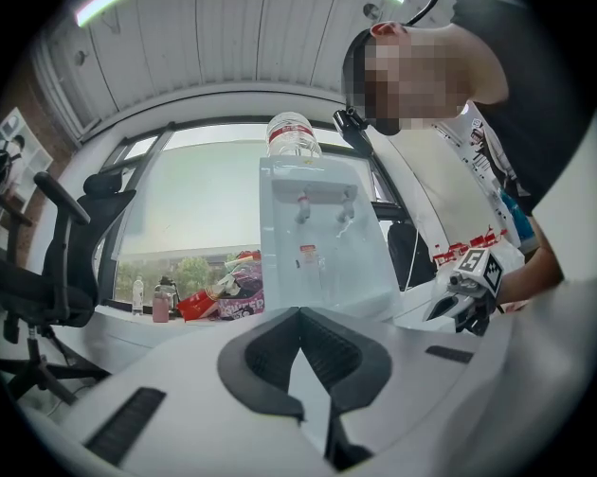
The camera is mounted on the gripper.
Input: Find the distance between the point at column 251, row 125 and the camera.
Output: 148.3 centimetres
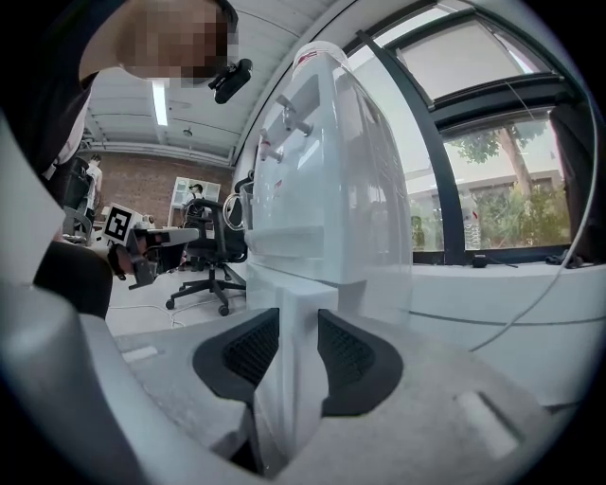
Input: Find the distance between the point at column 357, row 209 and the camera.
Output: 14.7 centimetres
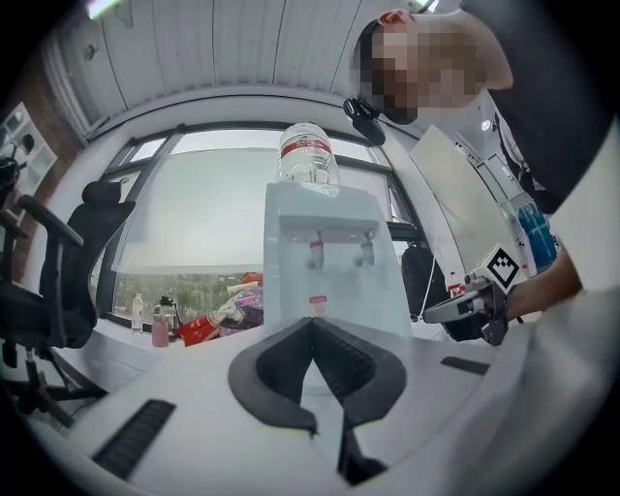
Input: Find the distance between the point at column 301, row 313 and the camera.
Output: 24.3 centimetres
